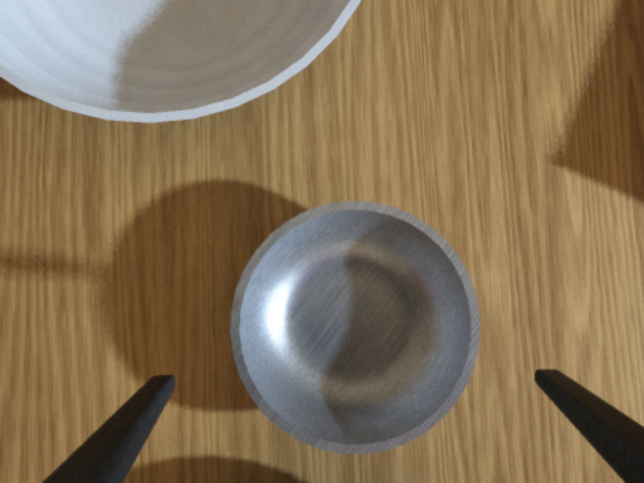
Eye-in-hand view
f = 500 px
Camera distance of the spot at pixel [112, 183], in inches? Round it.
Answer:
It's 7in away.
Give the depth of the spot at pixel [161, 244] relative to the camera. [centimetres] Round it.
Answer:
The spot at pixel [161, 244] sits about 18cm away.
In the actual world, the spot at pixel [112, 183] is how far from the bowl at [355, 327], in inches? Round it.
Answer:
approx 4in
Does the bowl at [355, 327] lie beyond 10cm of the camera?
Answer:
yes
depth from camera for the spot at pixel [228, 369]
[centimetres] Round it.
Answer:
18cm, roughly.
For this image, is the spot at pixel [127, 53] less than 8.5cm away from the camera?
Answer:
no
